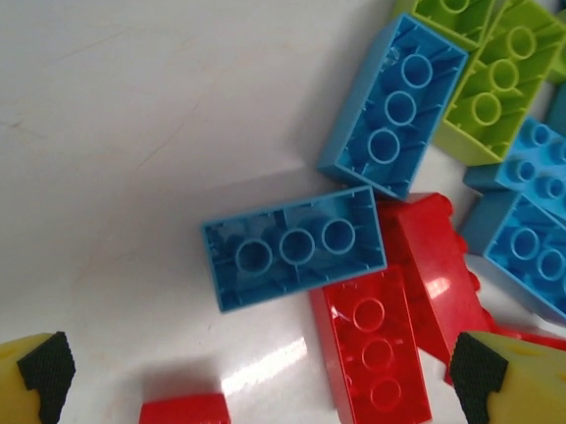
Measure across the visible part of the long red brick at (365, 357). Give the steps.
Real size ≈ 3.6 cm
Endpoints: (325, 367), (416, 346)
Size in the image = √((416 − 325)² + (367 − 346)²) = 93 px
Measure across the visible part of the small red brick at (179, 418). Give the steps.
Real size ≈ 3.1 cm
Endpoints: (139, 418), (230, 418)
Size in the image = 230 − 139 = 91 px
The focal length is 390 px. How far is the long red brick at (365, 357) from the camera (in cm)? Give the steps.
Distance from the camera = focal length × real size / size in the image = 390 × 3.6 / 93 = 15.1 cm
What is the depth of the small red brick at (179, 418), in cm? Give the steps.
Distance from the camera = focal length × real size / size in the image = 390 × 3.1 / 91 = 13.3 cm
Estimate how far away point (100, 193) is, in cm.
14.5
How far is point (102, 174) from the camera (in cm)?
14.5
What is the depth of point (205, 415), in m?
0.134
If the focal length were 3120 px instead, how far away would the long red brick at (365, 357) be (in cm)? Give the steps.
Distance from the camera = focal length × real size / size in the image = 3120 × 3.6 / 93 = 120.8 cm
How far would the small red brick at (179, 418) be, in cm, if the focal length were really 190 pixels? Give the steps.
Distance from the camera = focal length × real size / size in the image = 190 × 3.1 / 91 = 6.5 cm
